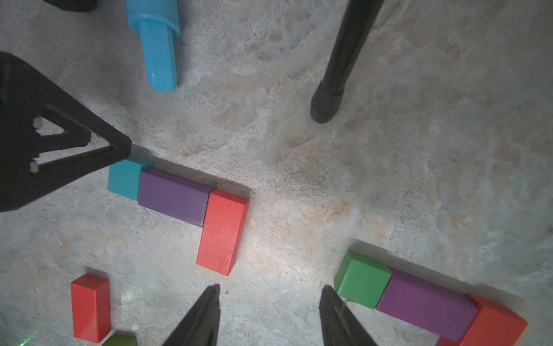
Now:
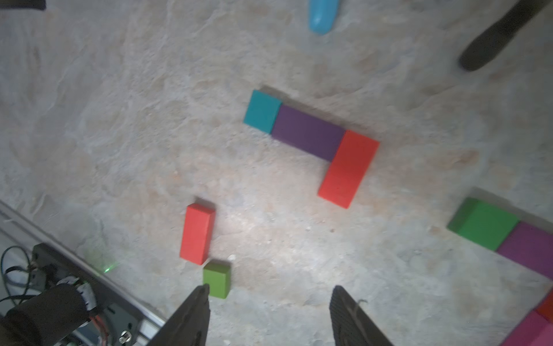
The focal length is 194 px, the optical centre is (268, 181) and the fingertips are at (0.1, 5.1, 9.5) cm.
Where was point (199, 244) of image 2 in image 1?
[91, 320]
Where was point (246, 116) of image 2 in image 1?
[108, 185]
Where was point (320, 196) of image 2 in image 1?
[200, 263]
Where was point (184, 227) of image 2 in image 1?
[73, 303]
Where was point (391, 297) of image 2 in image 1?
out of view
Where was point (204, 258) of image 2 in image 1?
[103, 333]
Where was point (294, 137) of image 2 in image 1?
[161, 204]
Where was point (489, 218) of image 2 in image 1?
[363, 276]
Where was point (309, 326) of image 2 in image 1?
out of view
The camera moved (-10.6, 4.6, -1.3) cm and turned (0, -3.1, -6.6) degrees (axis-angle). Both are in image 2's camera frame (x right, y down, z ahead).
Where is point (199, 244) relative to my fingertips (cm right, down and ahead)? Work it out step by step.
Same point in image 1: (91, 320)
Lens distortion: small
With the camera's turn undone = (91, 320) rotated by (0, 3.1, 6.6) degrees = (96, 294)
Shift in x = 96 − 199 = -103 px
Pixels from centre = 96 − 268 = -172 px
Depth = (focal length × move right − pixels from centre × move ahead) ÷ shift = (194 × (-10.6) − (-172) × (-1.3)) ÷ (-103) = (-2056.4 − 223.6) ÷ (-103) = -2280 ÷ (-103) = 22.1 cm
Right of the camera ≈ -7.9 cm
Down from the camera ≈ 6.7 cm
Offset = (right, down, depth) − fingertips = (-7.9, 6.7, 22.1) − (0.1, 5.1, 9.5) = (-8.0, 1.6, 12.6) cm
Between the fingers? no
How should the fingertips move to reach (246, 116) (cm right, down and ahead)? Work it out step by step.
Same point in image 1: (108, 185)
Lens distortion: small
With the camera's turn undone = (108, 185) rotated by (0, 3.1, 6.6) degrees = (125, 168)
Shift in x = 125 − 246 = -121 px
Pixels from centre = 125 − 268 = -143 px
Depth = (focal length × move right − pixels from centre × move ahead) ÷ shift = (194 × (-10.6) − (-143) × (-1.3)) ÷ (-121) = (-2056.4 − 185.9) ÷ (-121) = -2242.3 ÷ (-121) = 18.5 cm
Right of the camera ≈ -2.2 cm
Down from the camera ≈ -5.7 cm
Offset = (right, down, depth) − fingertips = (-2.2, -5.7, 18.5) − (0.1, 5.1, 9.5) = (-2.3, -10.8, 9.0) cm
Between the fingers? no
